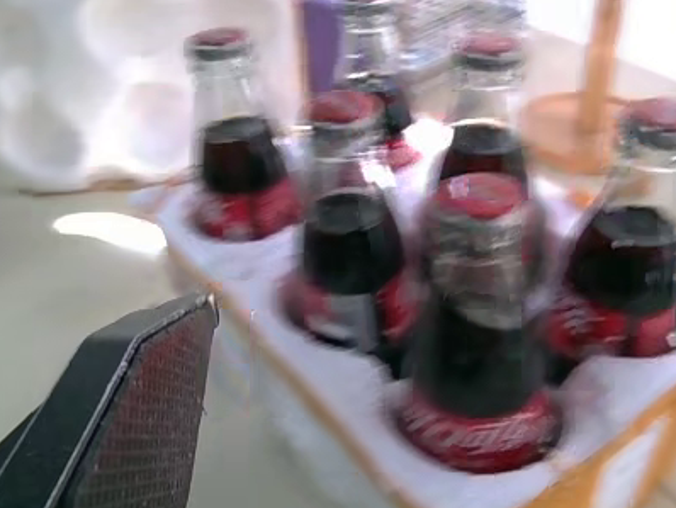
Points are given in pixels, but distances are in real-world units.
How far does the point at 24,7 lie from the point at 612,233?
415mm

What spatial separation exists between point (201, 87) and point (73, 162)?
26.2cm

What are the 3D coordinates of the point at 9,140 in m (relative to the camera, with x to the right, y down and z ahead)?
(-0.251, -0.087, 0.519)

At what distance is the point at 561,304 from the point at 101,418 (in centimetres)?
22.3

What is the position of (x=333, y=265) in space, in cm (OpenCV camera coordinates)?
(-0.1, 0.5, 26.1)

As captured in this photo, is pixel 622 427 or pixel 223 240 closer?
pixel 622 427

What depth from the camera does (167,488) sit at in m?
0.079

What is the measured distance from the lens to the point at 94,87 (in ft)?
1.648

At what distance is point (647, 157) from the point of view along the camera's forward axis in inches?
8.89

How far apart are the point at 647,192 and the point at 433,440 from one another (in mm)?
113

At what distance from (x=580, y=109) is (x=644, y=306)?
385 millimetres

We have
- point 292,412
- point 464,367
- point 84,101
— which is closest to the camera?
point 464,367

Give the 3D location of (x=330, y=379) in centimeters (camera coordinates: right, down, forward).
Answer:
(-0.3, 4.7, 25.0)

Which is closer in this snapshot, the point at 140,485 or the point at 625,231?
the point at 140,485

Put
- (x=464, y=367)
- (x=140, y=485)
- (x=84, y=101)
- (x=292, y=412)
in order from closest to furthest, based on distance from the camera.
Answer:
(x=140, y=485) < (x=464, y=367) < (x=292, y=412) < (x=84, y=101)

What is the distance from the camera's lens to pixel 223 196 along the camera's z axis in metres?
0.326

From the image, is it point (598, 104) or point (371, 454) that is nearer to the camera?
point (371, 454)

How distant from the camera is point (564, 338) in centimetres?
25.8

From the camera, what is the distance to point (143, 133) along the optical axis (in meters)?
0.527

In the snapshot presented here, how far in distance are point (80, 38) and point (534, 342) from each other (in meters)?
0.405

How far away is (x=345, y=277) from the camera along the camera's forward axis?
0.262 meters

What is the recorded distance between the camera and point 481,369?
0.207m

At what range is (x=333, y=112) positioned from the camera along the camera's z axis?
0.244 metres
